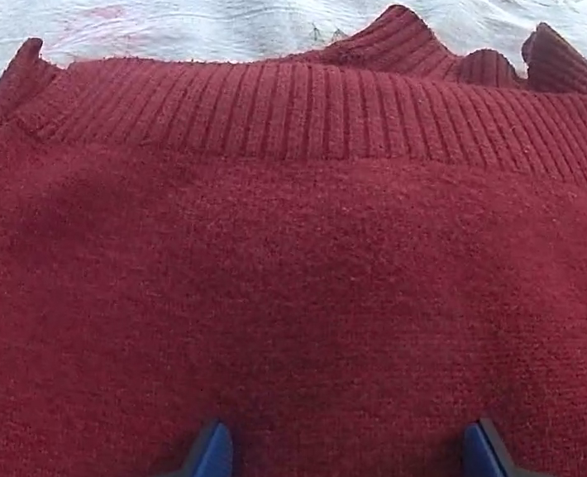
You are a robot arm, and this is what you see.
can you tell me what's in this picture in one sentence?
a red knit sweater with a ribbed edge lies on a whitish cloth, with two blue and black gripper tips showing at the bottom.

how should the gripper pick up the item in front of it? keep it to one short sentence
pinch the ribbed edge gently so the knit doesn't snag or stretch.

Which object lies further away from the lens, point x=312, y=277 or point x=257, y=449?
point x=312, y=277

what is distance of the sweater at pixel x=311, y=279 to the camera
[centimeters] Roughly is fine.
13

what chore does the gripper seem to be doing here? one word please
folding

Which is the closer of the two, point x=136, y=338 or point x=93, y=162?
point x=136, y=338

